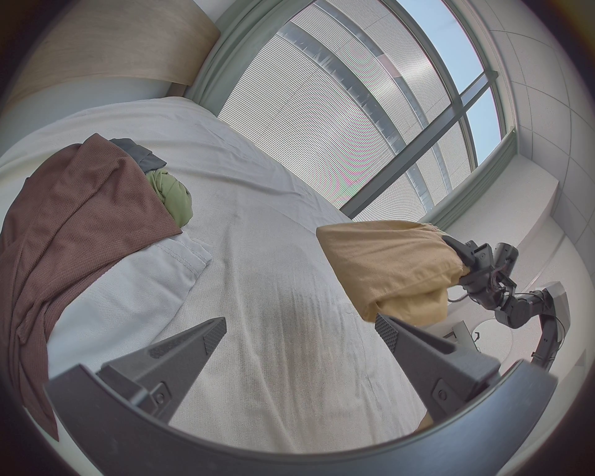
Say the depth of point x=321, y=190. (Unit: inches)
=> 53.4 inches.
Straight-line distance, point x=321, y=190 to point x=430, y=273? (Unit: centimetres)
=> 129.2 centimetres.
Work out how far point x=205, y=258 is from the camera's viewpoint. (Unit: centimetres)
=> 23.7 centimetres.
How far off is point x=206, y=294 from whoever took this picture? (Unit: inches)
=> 8.7 inches.
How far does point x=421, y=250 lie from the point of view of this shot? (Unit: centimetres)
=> 17.9 centimetres.
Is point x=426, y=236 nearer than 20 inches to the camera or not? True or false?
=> True.
